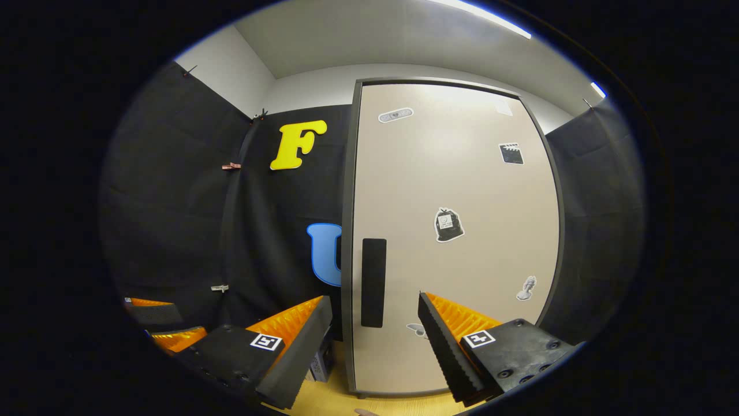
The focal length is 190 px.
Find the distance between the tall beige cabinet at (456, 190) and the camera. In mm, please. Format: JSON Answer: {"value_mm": 233}
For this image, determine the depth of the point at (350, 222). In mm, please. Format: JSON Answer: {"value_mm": 249}
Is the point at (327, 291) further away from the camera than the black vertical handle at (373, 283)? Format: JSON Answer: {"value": true}
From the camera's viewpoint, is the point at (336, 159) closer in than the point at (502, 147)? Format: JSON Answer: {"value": false}
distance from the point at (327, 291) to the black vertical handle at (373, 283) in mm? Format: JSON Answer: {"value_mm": 532}
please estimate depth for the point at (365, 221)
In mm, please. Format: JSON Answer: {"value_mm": 247}
